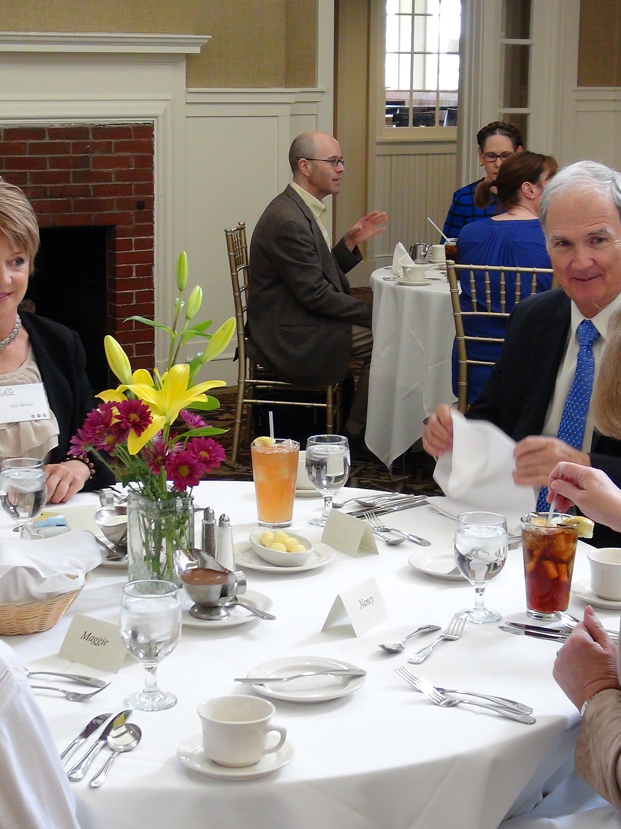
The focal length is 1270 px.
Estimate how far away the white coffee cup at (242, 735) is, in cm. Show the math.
Endpoints: (202, 730), (286, 730)
Real size ≈ 8.6 cm
Apparent size = 286 − 202 = 84 px
Depth = focal length × real size / apparent size = 1270 × 8.6 / 84 = 130.0 cm
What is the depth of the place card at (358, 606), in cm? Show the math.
Endpoints: (322, 629), (382, 599)
Real size ≈ 9.0 cm
Apparent size = √((382 − 322)² + (629 − 599)²) = 67 px
Depth = focal length × real size / apparent size = 1270 × 9.0 / 67 = 170.6 cm
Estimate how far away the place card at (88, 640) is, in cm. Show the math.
Endpoints: (65, 634), (126, 652)
Real size ≈ 7.8 cm
Apparent size = √((126 − 65)² + (652 − 634)²) = 64 px
Depth = focal length × real size / apparent size = 1270 × 7.8 / 64 = 154.8 cm
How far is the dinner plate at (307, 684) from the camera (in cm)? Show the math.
Endpoints: (245, 675), (365, 675)
Real size ≈ 14.1 cm
Apparent size = 365 − 245 = 120 px
Depth = focal length × real size / apparent size = 1270 × 14.1 / 120 = 149.2 cm
